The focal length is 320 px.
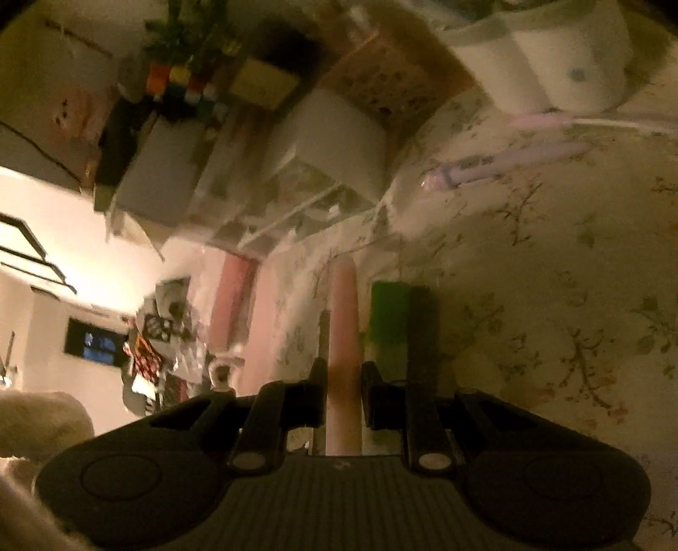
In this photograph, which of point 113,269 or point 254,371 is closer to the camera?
point 254,371

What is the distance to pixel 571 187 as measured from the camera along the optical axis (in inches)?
5.90

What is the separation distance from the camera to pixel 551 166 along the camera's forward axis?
0.163 metres

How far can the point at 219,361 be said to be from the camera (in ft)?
2.407

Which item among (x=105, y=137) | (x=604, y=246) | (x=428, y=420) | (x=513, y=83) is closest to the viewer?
(x=428, y=420)

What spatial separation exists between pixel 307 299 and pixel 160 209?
180mm

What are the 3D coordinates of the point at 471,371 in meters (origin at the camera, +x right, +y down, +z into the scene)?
(0.079, 0.047, 0.177)

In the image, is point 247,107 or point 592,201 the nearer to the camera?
point 592,201

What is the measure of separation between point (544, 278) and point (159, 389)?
179.0cm

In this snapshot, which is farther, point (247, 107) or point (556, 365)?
point (247, 107)

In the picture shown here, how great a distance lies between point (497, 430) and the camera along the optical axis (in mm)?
63

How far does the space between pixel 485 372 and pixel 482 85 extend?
8.00 inches

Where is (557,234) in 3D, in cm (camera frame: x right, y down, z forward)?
(12.9, -3.6, 15.4)

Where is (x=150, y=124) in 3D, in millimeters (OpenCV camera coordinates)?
(-207, -185, 259)

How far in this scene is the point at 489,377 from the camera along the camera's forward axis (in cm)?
16.8

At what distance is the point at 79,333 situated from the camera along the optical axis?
346.3cm

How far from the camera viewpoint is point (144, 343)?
2.494 metres

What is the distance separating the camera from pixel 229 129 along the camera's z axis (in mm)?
264

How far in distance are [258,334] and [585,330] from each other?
0.372 meters

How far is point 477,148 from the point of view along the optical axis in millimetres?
212

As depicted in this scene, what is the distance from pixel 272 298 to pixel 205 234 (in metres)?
0.119

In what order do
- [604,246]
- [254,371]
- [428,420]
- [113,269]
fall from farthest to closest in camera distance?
[113,269], [254,371], [604,246], [428,420]

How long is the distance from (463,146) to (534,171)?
0.069 metres
